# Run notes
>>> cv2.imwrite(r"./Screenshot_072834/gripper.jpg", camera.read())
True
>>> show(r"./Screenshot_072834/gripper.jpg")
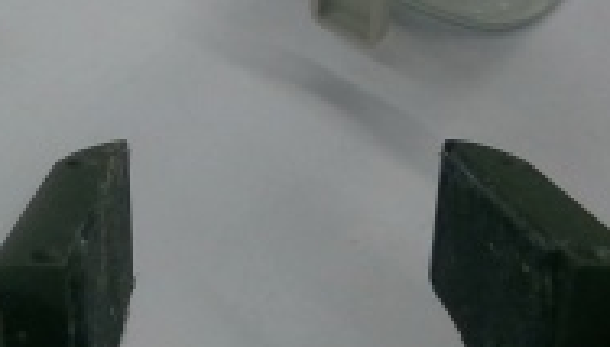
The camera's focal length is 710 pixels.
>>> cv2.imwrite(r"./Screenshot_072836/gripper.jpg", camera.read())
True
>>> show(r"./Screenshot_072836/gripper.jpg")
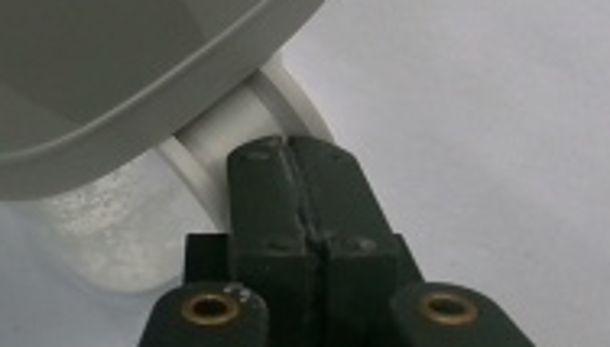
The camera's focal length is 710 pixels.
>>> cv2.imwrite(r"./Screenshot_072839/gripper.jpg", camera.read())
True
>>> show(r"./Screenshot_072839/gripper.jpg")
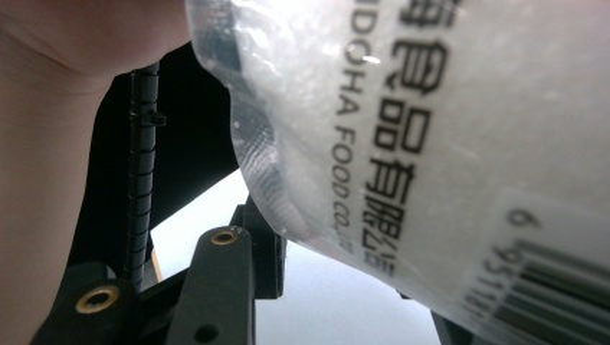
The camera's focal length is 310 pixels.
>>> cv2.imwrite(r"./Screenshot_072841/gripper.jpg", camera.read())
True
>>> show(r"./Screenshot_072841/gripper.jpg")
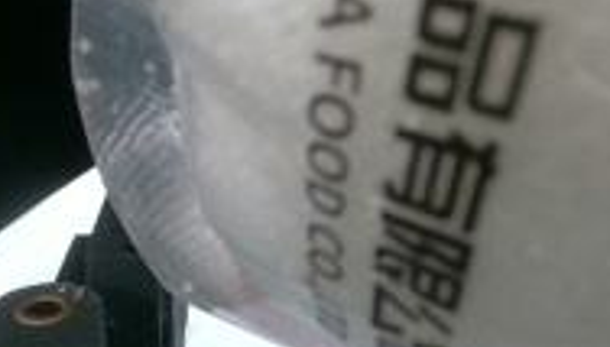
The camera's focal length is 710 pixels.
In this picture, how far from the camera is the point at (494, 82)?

4.6 cm

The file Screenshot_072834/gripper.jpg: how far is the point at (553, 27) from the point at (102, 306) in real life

18.2 cm

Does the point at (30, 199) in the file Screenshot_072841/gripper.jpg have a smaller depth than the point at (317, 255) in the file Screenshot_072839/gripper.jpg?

no

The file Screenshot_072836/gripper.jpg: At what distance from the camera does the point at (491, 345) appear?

7.0 cm

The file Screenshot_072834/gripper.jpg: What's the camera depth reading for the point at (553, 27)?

22.3 cm

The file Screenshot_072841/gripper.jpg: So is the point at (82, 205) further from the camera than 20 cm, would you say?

yes

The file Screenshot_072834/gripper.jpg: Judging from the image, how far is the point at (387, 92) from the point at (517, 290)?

13.4 cm

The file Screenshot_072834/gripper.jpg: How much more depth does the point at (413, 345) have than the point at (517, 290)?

8.7 cm

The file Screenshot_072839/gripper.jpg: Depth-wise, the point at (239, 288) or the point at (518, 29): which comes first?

the point at (518, 29)

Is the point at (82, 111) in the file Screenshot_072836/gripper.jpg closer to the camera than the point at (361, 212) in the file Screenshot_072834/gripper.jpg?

yes

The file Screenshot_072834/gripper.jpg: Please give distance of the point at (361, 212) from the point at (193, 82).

6.9 cm

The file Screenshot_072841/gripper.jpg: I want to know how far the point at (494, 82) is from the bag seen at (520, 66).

0.2 cm

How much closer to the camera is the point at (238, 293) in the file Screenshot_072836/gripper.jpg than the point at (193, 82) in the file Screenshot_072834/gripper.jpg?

14.2 cm

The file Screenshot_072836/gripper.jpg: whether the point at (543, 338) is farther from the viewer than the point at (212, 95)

yes

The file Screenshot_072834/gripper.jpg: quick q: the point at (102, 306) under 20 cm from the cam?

yes

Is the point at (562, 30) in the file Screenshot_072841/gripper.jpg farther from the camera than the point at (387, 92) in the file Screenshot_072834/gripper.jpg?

no

